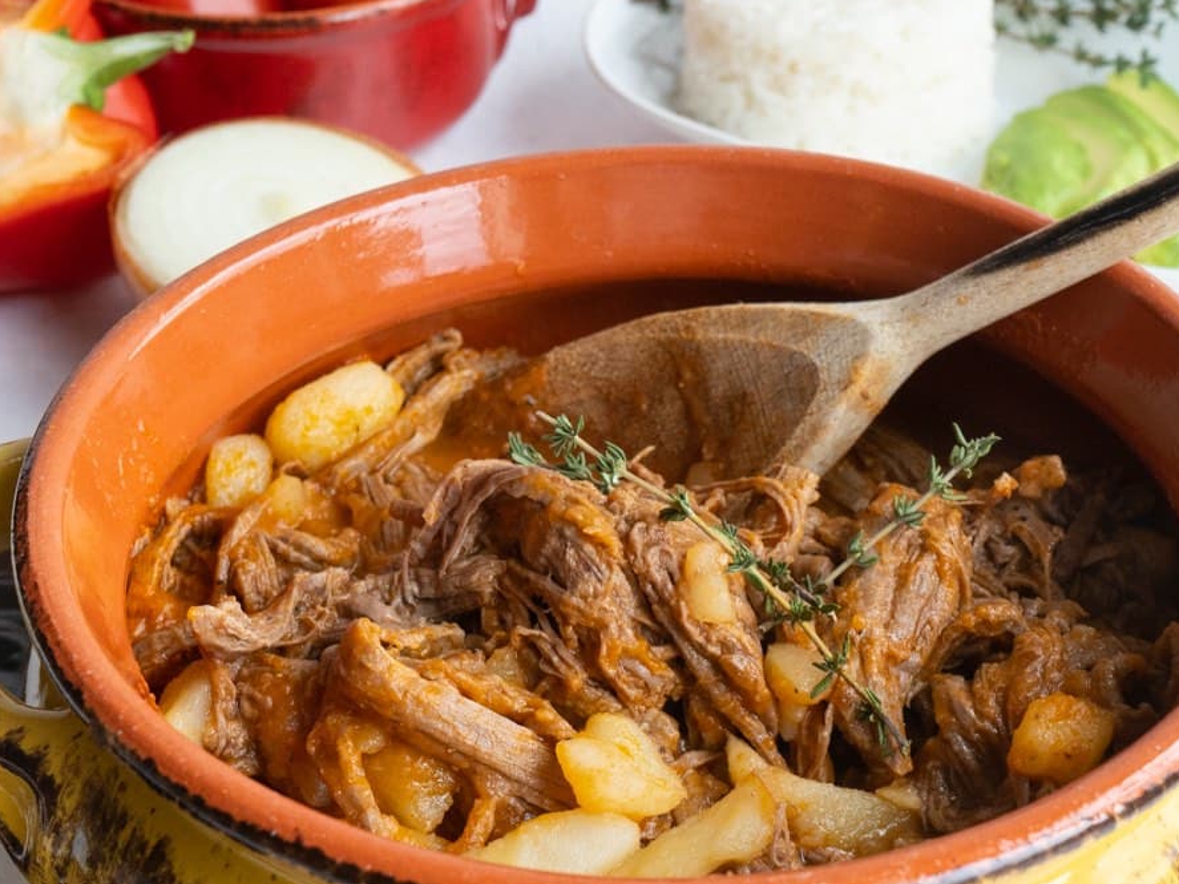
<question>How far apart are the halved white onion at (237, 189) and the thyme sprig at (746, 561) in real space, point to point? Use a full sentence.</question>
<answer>Measured point to point, the halved white onion at (237, 189) and the thyme sprig at (746, 561) are 22.2 cm apart.</answer>
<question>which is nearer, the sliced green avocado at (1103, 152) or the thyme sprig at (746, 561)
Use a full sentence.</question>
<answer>Comparing how far the sliced green avocado at (1103, 152) and the thyme sprig at (746, 561) are from the camera, the nearer is the thyme sprig.</answer>
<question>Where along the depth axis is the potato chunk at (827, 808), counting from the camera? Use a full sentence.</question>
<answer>The camera sees the potato chunk at (827, 808) at a depth of 38.3 cm.</answer>
